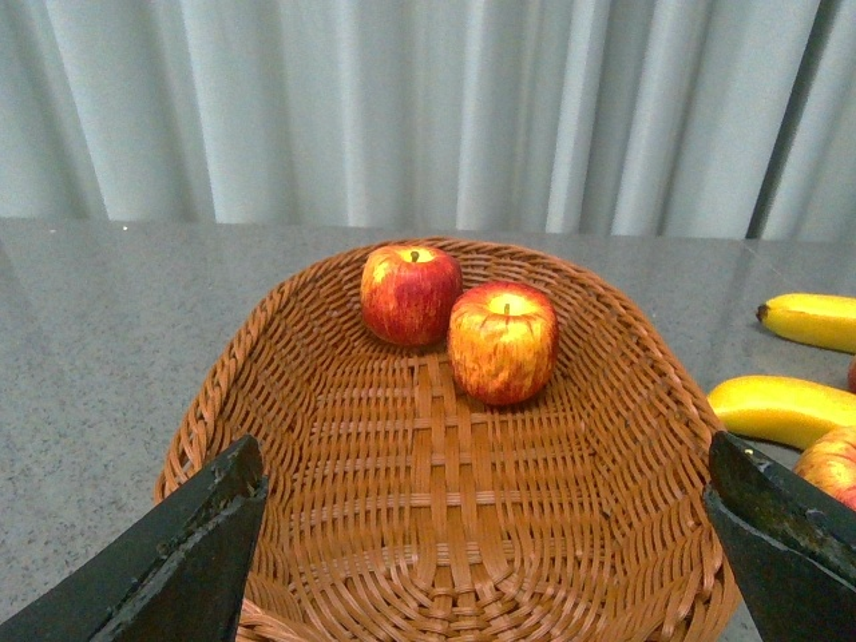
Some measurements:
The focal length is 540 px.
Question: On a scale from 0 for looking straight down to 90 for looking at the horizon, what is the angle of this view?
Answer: 61 deg

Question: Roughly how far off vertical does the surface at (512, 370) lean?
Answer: 2 deg

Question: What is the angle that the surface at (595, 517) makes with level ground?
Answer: 8 deg

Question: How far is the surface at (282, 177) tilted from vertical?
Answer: 0 deg

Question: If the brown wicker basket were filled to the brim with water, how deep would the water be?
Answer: 57 millimetres

